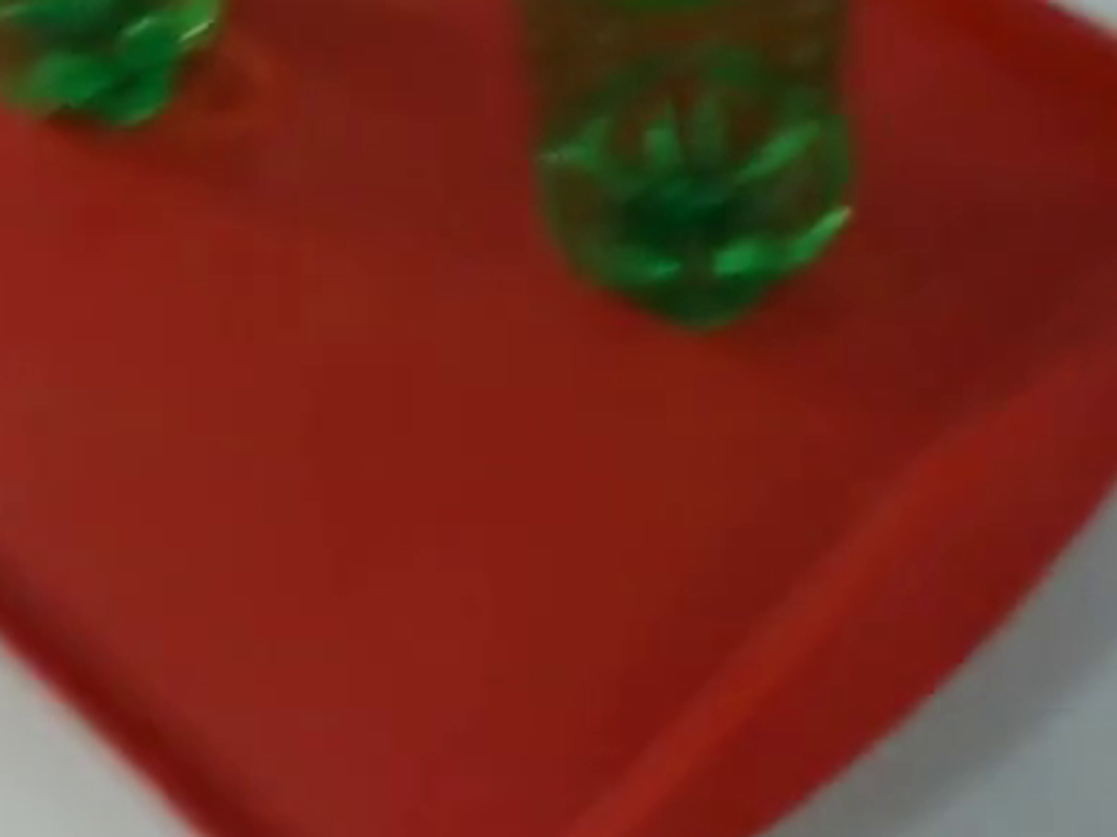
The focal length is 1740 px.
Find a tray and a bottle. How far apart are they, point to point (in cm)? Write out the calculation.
Tray: at (478, 587), depth ≈ 34.7 cm
Bottle: at (684, 7), depth ≈ 28.5 cm
Gap in the image plane ≈ 9.9 cm
Depth gap = 34.7 − 28.5 = 6.2 cm
Total distance = √(gap in the image plane² + depth gap²) = √(9.9² + 6.2²) = 11.7 cm
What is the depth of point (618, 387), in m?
0.36
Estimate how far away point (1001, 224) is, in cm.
36.8
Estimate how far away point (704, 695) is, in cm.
32.3
